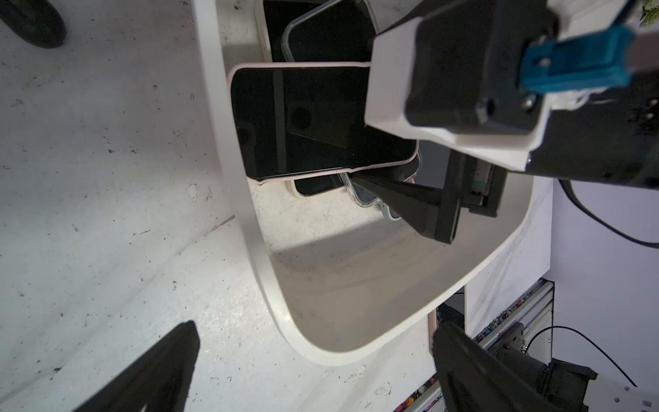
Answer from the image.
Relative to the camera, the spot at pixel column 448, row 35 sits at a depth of 81 mm.
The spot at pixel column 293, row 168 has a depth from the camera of 191 mm.
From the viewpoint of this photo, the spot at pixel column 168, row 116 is 155 mm away.
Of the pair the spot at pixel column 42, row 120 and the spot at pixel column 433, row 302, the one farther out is the spot at pixel column 433, row 302.
